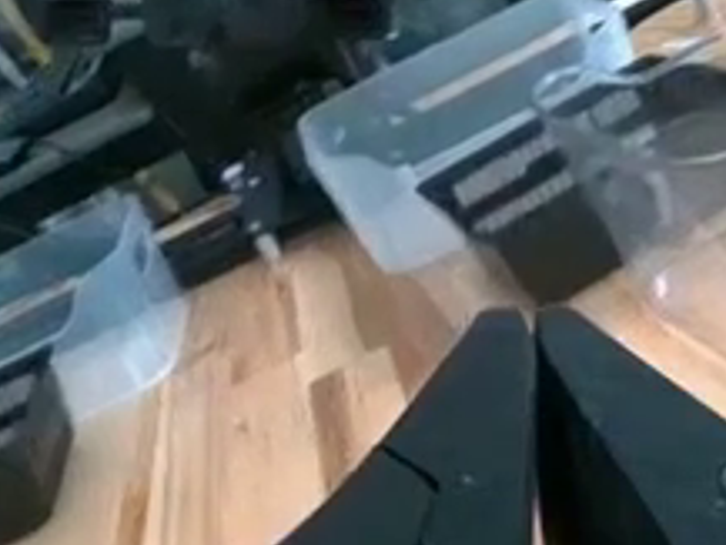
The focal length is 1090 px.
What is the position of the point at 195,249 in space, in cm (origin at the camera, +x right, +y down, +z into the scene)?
(-11.8, -1.9, 79.1)

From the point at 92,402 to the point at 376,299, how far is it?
0.614 feet

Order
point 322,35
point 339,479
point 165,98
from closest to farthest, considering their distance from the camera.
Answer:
point 339,479 < point 322,35 < point 165,98

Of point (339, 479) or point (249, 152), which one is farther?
point (249, 152)

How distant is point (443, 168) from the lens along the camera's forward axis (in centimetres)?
55.9

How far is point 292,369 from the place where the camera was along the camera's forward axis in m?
0.599

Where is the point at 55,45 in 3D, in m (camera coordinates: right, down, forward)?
(-0.164, -0.123, 0.583)

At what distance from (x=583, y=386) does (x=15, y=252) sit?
72.2cm

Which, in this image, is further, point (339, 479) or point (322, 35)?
point (322, 35)

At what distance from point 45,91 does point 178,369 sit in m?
0.780

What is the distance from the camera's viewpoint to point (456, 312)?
567mm

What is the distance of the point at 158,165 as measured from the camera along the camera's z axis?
118.5cm

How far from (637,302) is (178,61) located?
382 mm

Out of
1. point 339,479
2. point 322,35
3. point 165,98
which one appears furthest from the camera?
point 165,98

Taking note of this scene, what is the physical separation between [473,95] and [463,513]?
0.606 metres

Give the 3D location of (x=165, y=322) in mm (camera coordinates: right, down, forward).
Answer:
(-125, 30, 712)

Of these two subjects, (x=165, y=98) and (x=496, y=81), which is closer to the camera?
(x=496, y=81)

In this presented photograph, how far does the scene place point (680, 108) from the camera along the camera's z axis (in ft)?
1.711

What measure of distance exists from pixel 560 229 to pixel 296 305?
0.696 ft

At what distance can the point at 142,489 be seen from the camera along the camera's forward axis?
0.562 meters

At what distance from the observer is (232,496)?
0.514 m

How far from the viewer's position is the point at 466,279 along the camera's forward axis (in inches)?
23.51

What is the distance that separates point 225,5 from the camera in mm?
545
